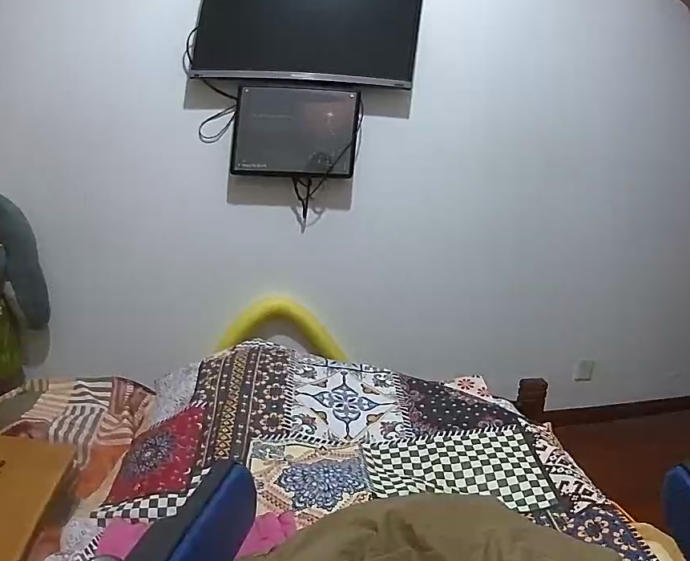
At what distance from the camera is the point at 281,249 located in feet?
5.41

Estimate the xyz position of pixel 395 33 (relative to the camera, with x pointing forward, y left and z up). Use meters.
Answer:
(1.475, -0.126, 0.814)

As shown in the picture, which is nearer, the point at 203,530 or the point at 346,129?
the point at 203,530

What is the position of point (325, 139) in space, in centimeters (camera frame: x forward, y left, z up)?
(151.8, 7.3, 44.4)

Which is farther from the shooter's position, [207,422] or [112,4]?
[112,4]

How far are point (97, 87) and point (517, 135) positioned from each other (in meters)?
1.51

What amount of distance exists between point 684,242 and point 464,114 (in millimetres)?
1182

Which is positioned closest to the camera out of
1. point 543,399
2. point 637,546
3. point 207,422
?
point 637,546

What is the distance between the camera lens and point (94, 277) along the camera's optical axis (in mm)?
1583

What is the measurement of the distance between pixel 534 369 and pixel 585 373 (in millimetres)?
261

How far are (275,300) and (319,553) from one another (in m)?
1.26

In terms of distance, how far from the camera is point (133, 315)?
1.63 m

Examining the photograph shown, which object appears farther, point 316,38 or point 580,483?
point 316,38

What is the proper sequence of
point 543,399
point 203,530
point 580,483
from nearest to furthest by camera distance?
point 203,530, point 580,483, point 543,399

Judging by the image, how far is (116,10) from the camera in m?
1.42

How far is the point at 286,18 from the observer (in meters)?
1.43

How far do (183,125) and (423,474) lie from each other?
4.433ft

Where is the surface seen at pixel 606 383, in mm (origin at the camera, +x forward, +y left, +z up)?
(1917, -1141, -450)

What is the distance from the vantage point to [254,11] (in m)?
1.42

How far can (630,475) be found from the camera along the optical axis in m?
1.51

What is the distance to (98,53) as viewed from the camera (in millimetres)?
1447

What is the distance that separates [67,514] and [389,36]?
5.067 feet

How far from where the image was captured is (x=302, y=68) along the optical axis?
146.9 centimetres
